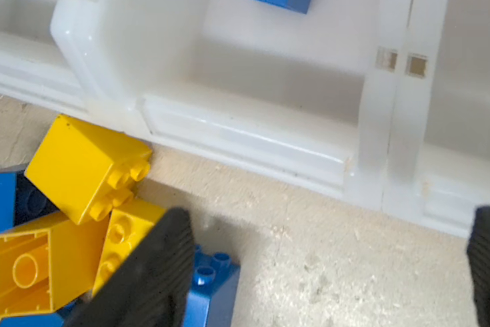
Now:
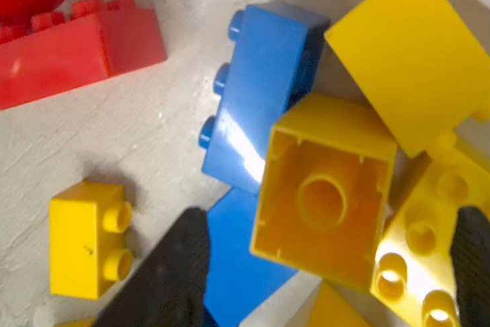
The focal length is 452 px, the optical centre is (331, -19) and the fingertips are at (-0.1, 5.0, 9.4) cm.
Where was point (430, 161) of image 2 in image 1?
[102, 223]
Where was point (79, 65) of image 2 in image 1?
out of view
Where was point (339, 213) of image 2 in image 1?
[34, 272]
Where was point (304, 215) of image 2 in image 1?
[17, 282]
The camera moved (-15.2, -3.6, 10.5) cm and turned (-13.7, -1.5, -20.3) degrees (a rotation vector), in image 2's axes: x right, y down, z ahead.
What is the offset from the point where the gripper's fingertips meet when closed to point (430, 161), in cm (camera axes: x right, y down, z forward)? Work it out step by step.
Same point in image 1: (102, 223)
Lens distortion: small
Corrected for the turn = (102, 223) rotated by (13.7, 1.5, 20.3) degrees = (86, 16)
Shift in x = 86 − 430 = -344 px
Pixels from centre = 86 − 331 = -245 px
Depth = (focal length × move right − pixels from centre × move ahead) / shift = (452 × (-15.2) − (-245) × 10.5) / (-344) = (-6870.4 − (-2572.5)) / (-344) = -4297.9 / (-344) = 12.5 cm
Right of the camera ≈ 2.7 cm
Down from the camera ≈ 4.7 cm
From the fingertips = (right, down, depth) − fingertips = (2.7, 4.7, 12.5) − (-0.1, 5.0, 9.4) = (2.8, -0.3, 3.1) cm
Is that point where the fingertips would close? no
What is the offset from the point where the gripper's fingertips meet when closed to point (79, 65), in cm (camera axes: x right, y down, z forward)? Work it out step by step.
Same point in image 1: out of view, so can't triangulate
Estimated depth ≈ 14.0 cm
Right of the camera ≈ -7.8 cm
Down from the camera ≈ 2.4 cm
From the fingertips = (right, down, depth) − fingertips = (-7.8, 2.4, 14.0) − (-0.1, 5.0, 9.4) = (-7.7, -2.6, 4.6) cm
Is that point where the fingertips would close? no
